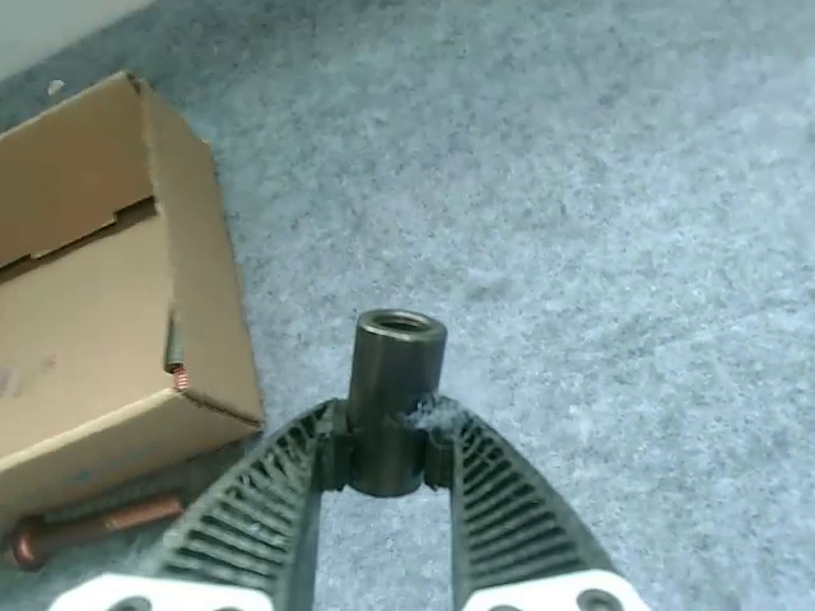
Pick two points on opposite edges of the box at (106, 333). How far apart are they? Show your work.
Real size ≈ 15.7 cm
Edge pixels: (64, 101), (133, 477)
Size in pixels = sqrt((133 - 64)^2 + (477 - 101)^2) = 382 px
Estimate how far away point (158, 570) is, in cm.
7.7
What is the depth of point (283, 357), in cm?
23.0
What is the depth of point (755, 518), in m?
0.163
